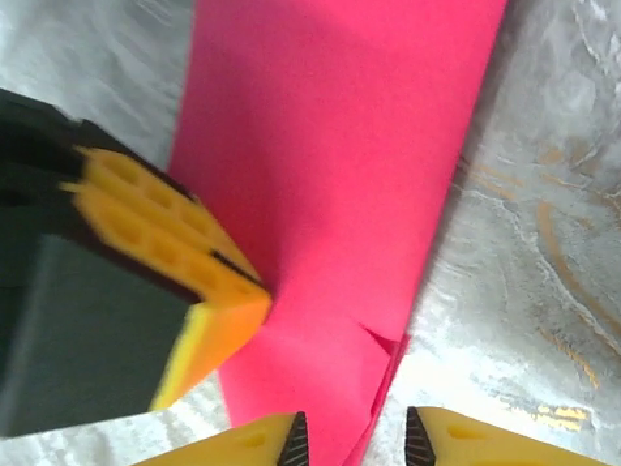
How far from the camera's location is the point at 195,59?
16.2 centimetres

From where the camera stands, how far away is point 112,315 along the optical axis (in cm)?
11.2

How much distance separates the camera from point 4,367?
0.379 feet

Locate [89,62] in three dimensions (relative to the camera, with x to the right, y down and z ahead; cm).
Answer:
(-7.9, -6.1, 18.8)

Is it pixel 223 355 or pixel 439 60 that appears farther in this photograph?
pixel 223 355

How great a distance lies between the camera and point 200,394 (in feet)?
0.58

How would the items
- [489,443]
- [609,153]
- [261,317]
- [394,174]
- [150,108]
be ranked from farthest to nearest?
1. [150,108]
2. [261,317]
3. [394,174]
4. [609,153]
5. [489,443]

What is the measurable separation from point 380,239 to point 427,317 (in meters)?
0.02

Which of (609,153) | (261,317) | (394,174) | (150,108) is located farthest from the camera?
(150,108)

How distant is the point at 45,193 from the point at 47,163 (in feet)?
0.07

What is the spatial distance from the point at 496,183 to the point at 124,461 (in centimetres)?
17.8

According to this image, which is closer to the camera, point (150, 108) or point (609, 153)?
point (609, 153)

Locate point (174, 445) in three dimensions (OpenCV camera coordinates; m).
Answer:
(-0.049, 0.078, 0.188)

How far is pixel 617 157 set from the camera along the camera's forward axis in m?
0.10

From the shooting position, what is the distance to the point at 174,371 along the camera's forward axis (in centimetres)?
12.6

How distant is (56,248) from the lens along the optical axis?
10.1 cm

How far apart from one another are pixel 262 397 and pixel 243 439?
0.09 m

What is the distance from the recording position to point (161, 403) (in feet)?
0.43

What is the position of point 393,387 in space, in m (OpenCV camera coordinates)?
(0.023, 0.042, 0.137)

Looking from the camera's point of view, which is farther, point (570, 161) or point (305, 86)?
point (305, 86)

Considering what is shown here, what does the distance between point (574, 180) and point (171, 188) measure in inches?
4.31

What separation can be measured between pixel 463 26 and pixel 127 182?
96 millimetres

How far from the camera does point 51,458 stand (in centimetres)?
23.0
